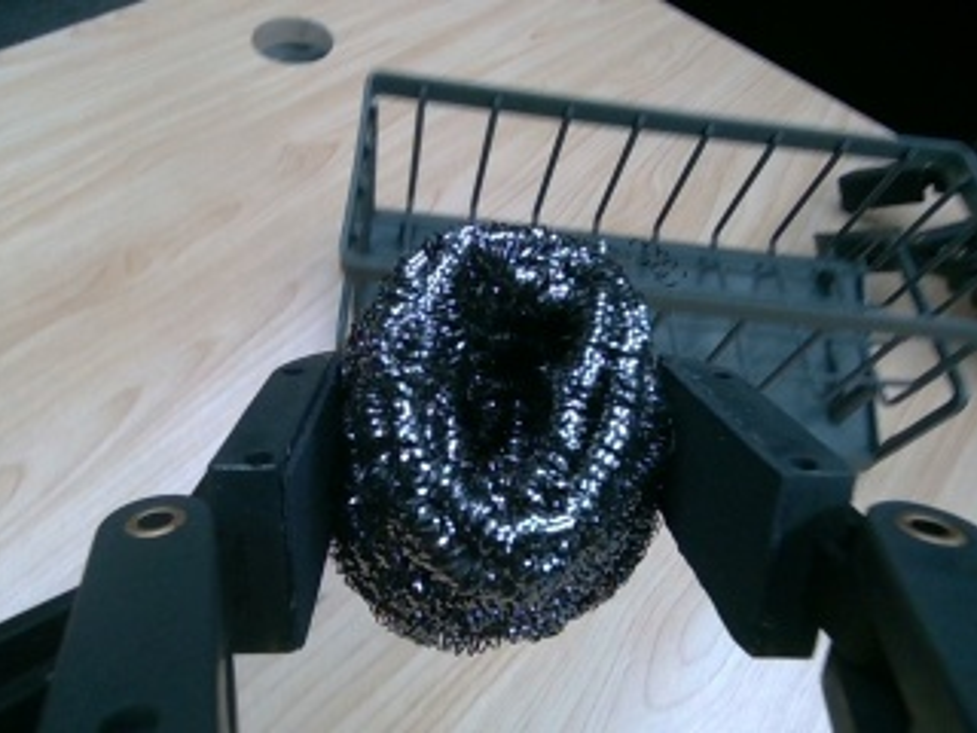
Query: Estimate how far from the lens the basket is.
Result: 21.4 centimeters
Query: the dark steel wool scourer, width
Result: 4.2 centimeters
